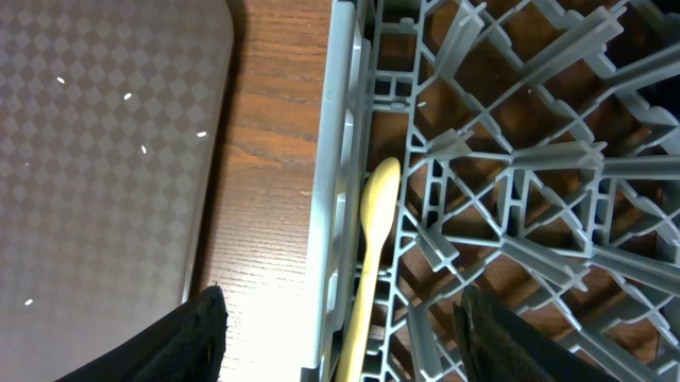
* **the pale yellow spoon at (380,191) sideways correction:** Right 2.6 centimetres
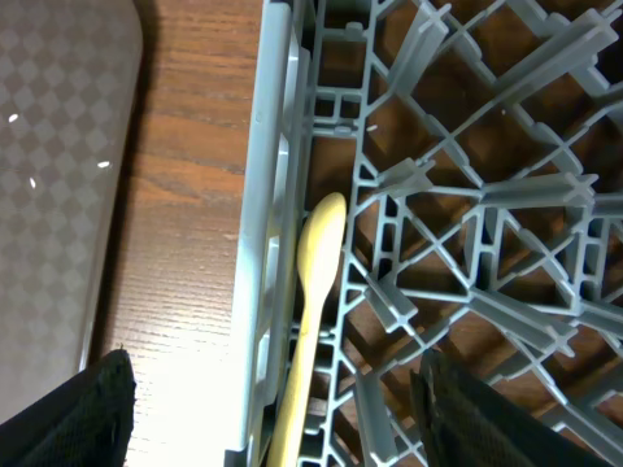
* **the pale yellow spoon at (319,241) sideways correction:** Right 2.5 centimetres
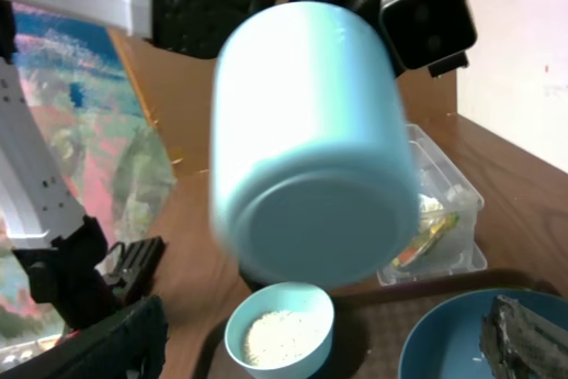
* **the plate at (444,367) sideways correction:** Right 11.8 centimetres
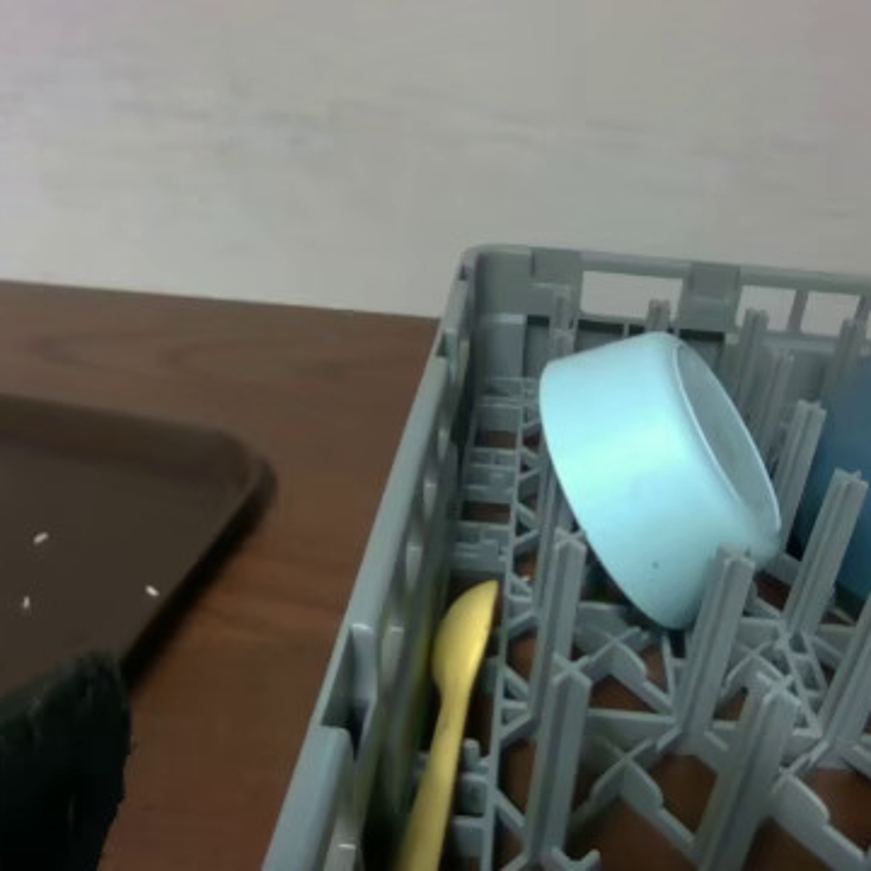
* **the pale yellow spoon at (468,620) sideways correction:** Left 1.3 centimetres
